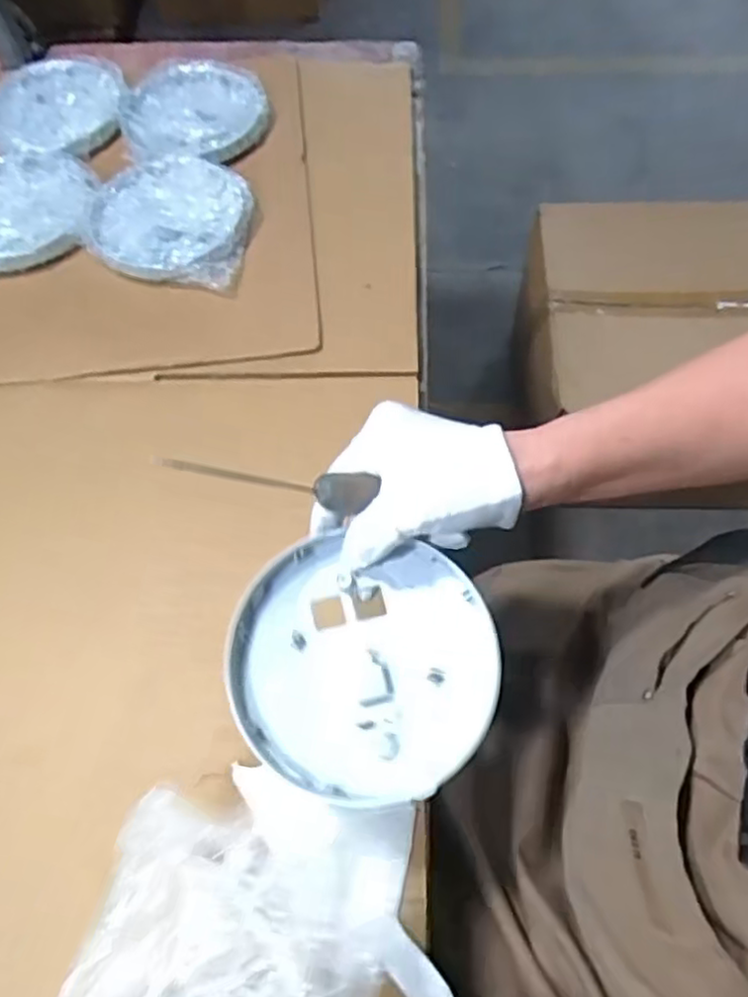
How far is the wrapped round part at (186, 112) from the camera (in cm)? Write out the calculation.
Opposite edges: (121, 112), (271, 112)
Physical span ≈ 15.2 cm
Apparent span = 271 − 121 = 150 px
Focal length ≈ 690 px
Distance = focal length × physical span / apparent span = 690 × 15.2 / 150 = 69.9 cm
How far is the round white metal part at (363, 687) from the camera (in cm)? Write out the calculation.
Opposite edges: (342, 532), (342, 807)
Physical span ≈ 14.5 cm
Apparent span = 807 − 532 = 275 px
Distance = focal length × physical span / apparent span = 690 × 14.5 / 275 = 36.4 cm
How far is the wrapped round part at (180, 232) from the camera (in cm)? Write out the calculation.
Opposite edges: (86, 221), (253, 221)
Physical span ≈ 15.2 cm
Apparent span = 253 − 86 = 167 px
Distance = focal length × physical span / apparent span = 690 × 15.2 / 167 = 62.8 cm
